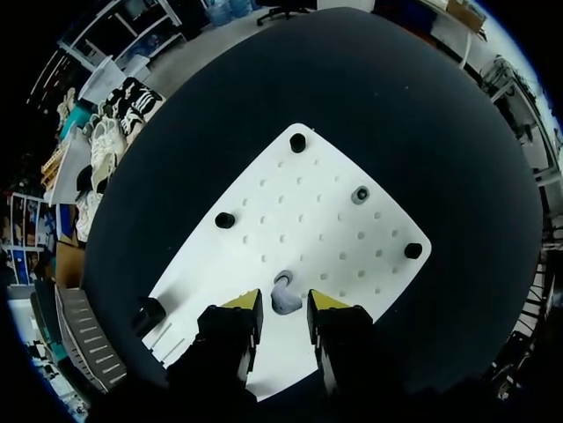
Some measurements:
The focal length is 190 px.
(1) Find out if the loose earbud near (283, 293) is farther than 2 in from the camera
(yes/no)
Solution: Yes
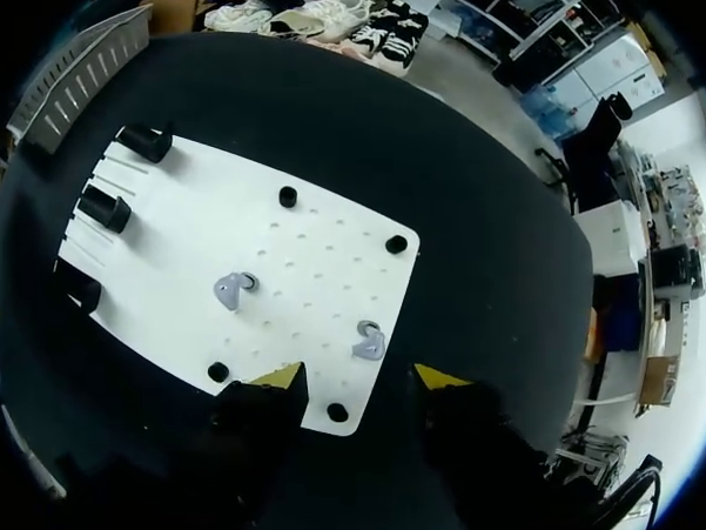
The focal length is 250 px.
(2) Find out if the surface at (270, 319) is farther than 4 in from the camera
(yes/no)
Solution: Yes
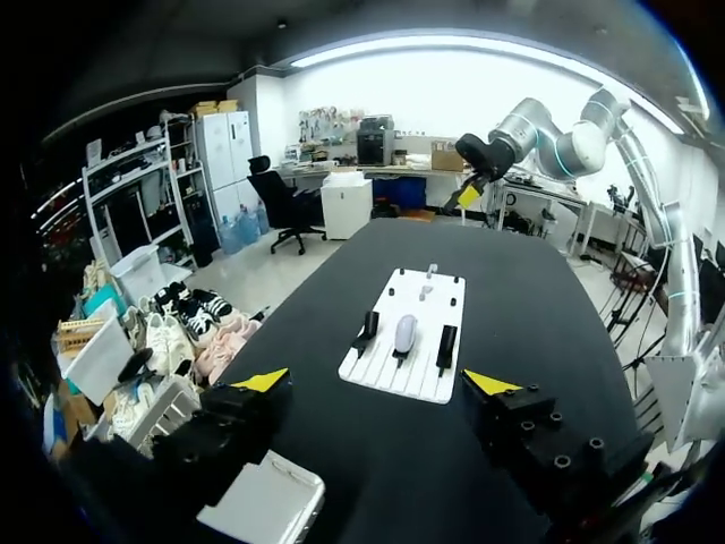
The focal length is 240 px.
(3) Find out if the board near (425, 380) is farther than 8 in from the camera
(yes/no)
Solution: Yes
